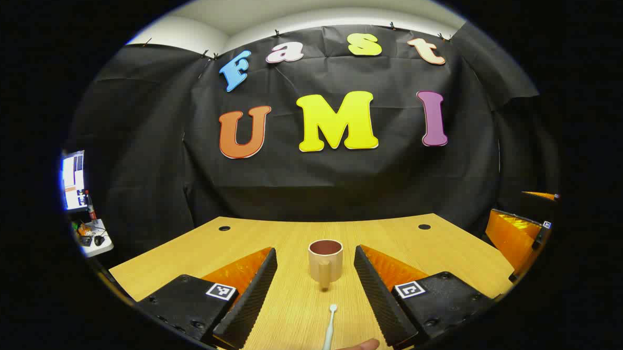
Operator: Looking at this photo, what's the depth of the surface at (290, 265), in centimeters?
Robot: 35.6 centimeters
Operator: The surface at (443, 157) to the surface at (290, 137), how far, in centimeters?
Robot: 68.8 centimeters
Operator: Along the viewing direction, how far away is the surface at (285, 221), in centimeters?
Robot: 69.7 centimeters
Operator: Kindly provide the distance between the surface at (331, 87) and the surface at (299, 172). Report lengths in centimeters.
Robot: 44.9 centimeters
Operator: depth from camera for the surface at (290, 137)
Report lengths in centimeters.
Robot: 68.9 centimeters
Operator: Quick one: depth of the surface at (348, 136), in centimeters?
Robot: 64.3 centimeters
Operator: How far away does the surface at (331, 87) sit from the point where this was shot, in centimeters?
Robot: 64.5 centimeters
